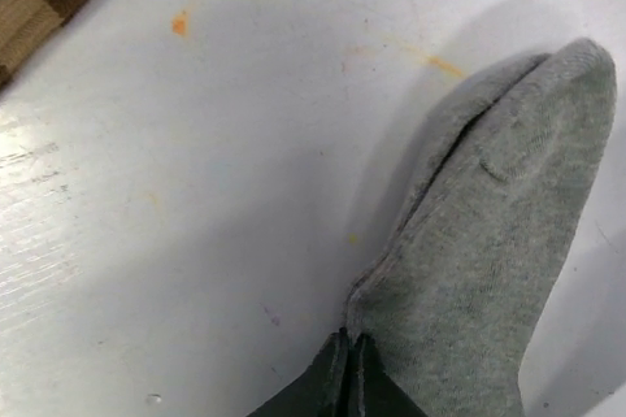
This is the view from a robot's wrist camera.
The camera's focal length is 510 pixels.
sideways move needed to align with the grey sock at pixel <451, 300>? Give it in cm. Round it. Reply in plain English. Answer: In the left-right direction, the grey sock at pixel <451, 300> is displaced from the claw by 3 centimeters right.
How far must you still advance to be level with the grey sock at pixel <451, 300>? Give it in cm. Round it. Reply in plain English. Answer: Along the gripper's pointing direction, the grey sock at pixel <451, 300> lies ahead of the fingertips by 2 centimeters.
